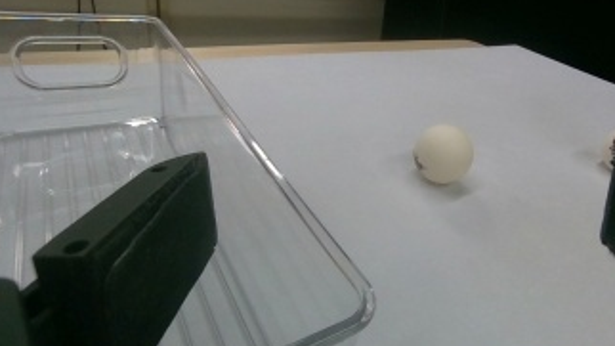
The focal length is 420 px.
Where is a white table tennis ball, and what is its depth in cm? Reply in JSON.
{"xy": [444, 146], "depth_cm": 26.5}
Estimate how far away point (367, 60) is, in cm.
49.8
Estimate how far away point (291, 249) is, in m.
0.136
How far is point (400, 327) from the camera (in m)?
0.179
